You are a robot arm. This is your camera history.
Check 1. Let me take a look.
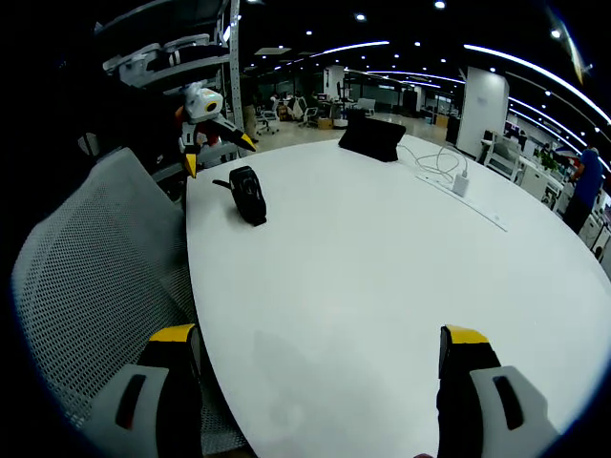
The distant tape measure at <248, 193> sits 0.318 metres from the camera.
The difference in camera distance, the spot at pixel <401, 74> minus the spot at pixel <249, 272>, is 4.489 metres.
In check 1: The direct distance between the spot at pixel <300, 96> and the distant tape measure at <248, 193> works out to 6.130 metres.
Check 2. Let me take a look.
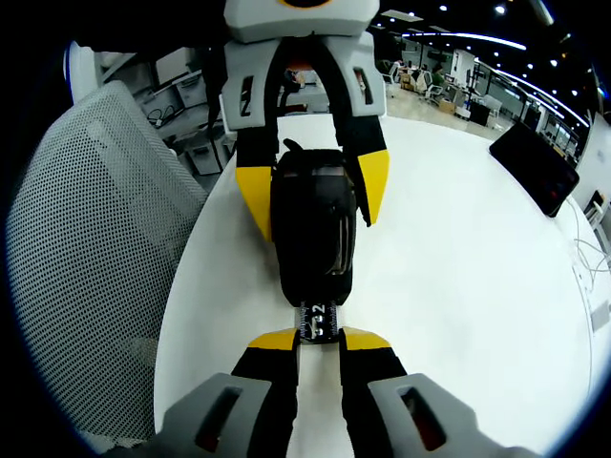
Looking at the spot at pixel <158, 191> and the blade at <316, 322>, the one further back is the spot at pixel <158, 191>.
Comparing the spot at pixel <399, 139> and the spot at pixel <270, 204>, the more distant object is the spot at pixel <399, 139>.
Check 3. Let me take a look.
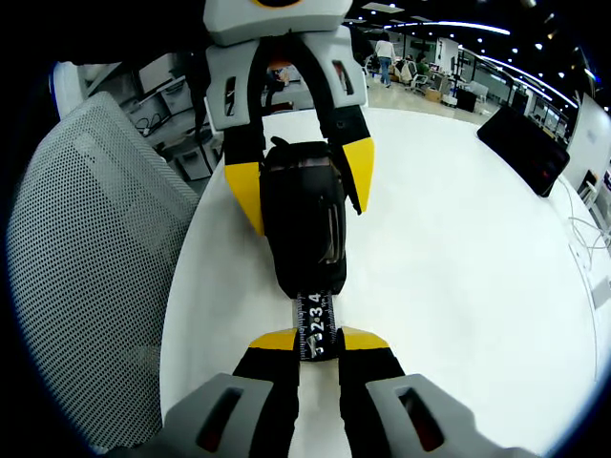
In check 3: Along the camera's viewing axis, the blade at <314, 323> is 0.118 metres out.
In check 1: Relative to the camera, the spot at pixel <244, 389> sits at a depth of 0.145 metres.
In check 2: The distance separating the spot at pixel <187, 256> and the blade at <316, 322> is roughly 0.137 metres.
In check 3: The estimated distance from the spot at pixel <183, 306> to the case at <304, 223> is 0.128 metres.
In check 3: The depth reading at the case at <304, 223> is 0.100 metres.
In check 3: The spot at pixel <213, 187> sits 0.234 metres from the camera.
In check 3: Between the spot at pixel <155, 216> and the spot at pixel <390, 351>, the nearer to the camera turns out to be the spot at pixel <390, 351>.
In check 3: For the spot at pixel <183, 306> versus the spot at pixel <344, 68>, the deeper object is the spot at pixel <183, 306>.
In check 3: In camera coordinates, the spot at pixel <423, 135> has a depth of 0.302 metres.
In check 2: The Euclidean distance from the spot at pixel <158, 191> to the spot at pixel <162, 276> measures 0.089 metres.
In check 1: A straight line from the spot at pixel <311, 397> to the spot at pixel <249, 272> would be 0.178 metres long.
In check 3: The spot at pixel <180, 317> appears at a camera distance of 0.131 metres.
